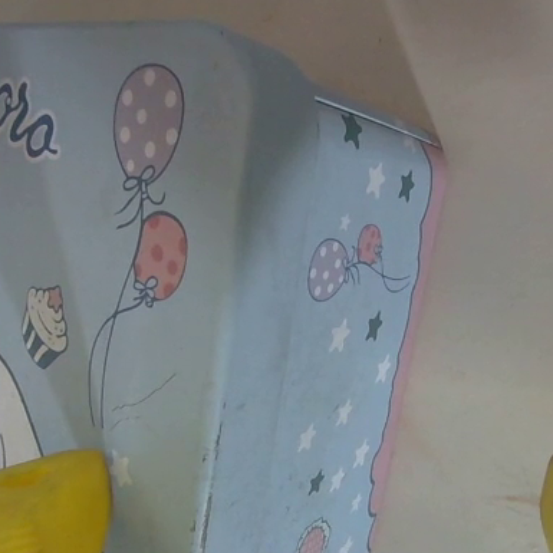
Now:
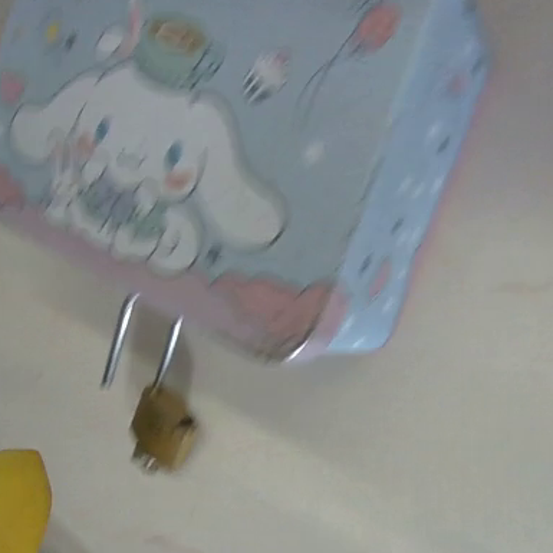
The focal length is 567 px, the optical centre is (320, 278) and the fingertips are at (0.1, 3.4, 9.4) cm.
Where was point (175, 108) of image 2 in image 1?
out of view
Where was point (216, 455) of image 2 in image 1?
out of view
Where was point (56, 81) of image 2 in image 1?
out of view
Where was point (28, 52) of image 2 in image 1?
out of view
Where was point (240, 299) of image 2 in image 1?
out of view
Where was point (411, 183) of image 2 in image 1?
[324, 418]
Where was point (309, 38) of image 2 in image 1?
[81, 268]
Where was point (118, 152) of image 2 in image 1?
out of view
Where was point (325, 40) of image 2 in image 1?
[101, 273]
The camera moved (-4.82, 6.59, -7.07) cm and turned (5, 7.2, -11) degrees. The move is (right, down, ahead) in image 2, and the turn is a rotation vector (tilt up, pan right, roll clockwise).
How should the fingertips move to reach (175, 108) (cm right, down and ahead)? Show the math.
Same point in image 1: out of view, so can't triangulate
Estimated depth ≈ 17.9 cm
Right of the camera = (x - centre x) × depth / focal length = (175 - 320) × 17.9 / 567 = -4.6 cm
Down from the camera = (y - centre y) × depth / focal length = (108 - 278) × 17.9 / 567 = -5.4 cm
Offset = (right, down, depth) - fingertips = (-4.6, -5.4, 17.9) - (0.1, 3.4, 9.4) = (-4.7, -8.8, 8.5) cm
Is that point where the fingertips would close? no
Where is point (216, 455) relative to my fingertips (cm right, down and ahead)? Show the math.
Same point in image 1: out of view, so can't triangulate
Estimated depth ≈ 24.6 cm
Right of the camera = (x - centre x) × depth / focal length = (216 - 320) × 24.6 / 567 = -4.5 cm
Down from the camera = (y - centre y) × depth / focal length = (455 - 278) × 24.6 / 567 = 7.7 cm
Offset = (right, down, depth) - fingertips = (-4.5, 7.7, 24.6) - (0.1, 3.4, 9.4) = (-4.6, 4.3, 15.2) cm
Is that point where the fingertips would close? no
